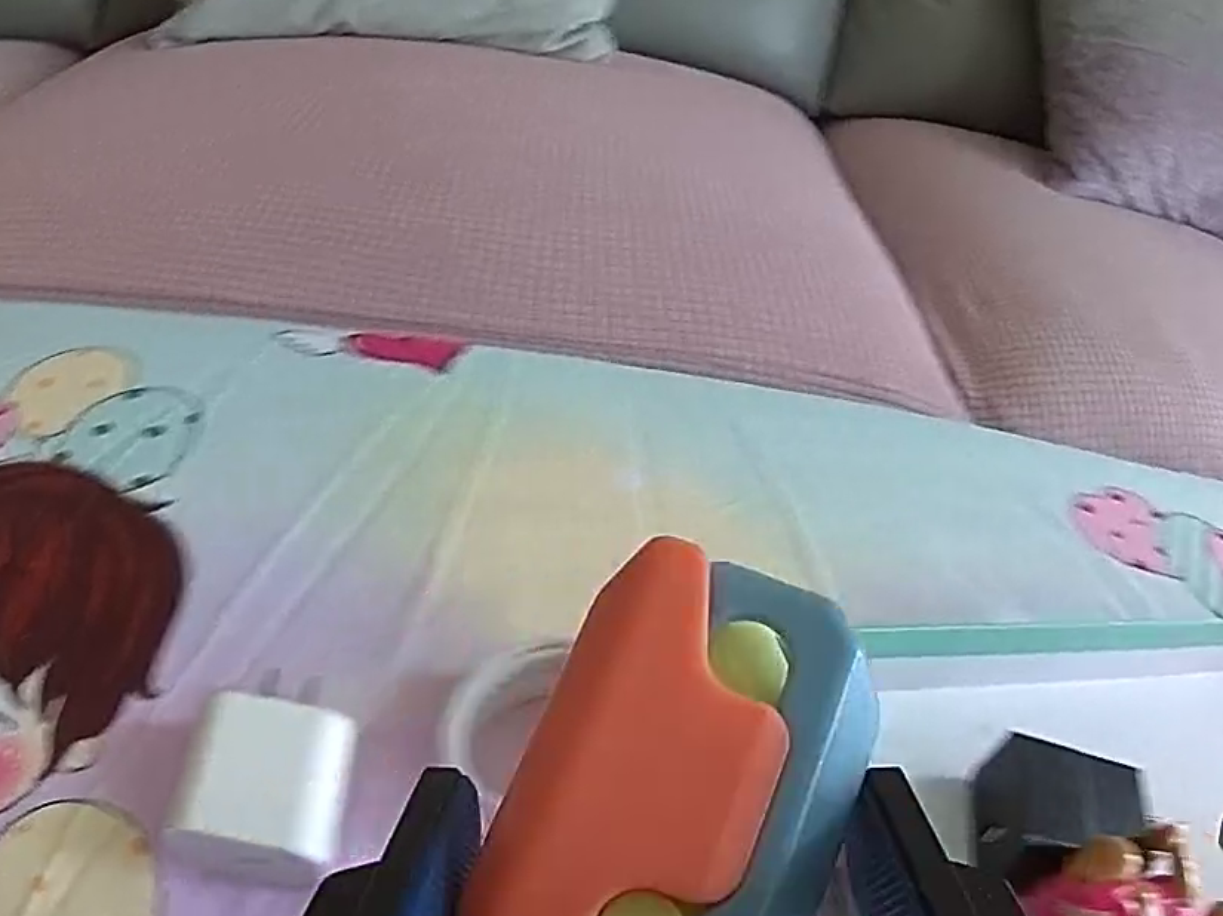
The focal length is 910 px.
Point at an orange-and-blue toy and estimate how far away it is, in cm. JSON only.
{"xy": [667, 838], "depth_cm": 10.3}
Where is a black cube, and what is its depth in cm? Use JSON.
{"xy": [1068, 786], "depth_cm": 24.5}
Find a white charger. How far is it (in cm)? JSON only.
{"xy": [267, 786], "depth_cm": 20.9}
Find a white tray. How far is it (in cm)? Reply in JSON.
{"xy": [1210, 694], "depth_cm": 32.1}
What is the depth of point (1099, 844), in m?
0.222
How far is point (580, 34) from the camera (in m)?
0.695
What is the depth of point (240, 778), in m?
0.208
